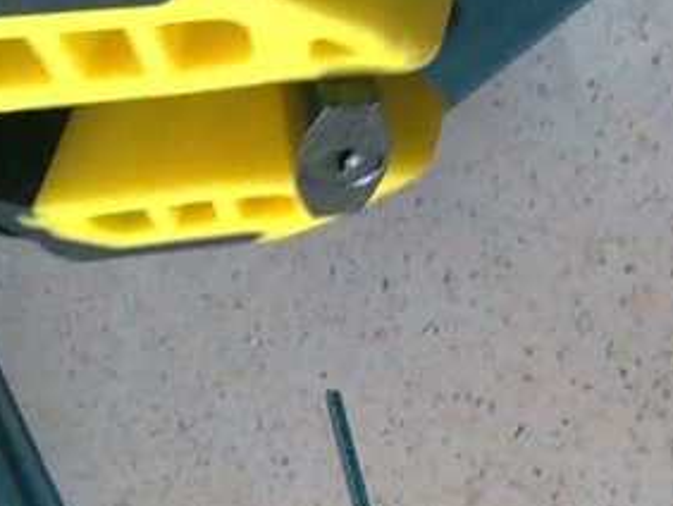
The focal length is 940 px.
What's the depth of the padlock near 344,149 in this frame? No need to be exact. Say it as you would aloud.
One hundred twenty-six millimetres
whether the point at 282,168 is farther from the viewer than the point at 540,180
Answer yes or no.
No
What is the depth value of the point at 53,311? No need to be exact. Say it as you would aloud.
Four hundred ninety millimetres
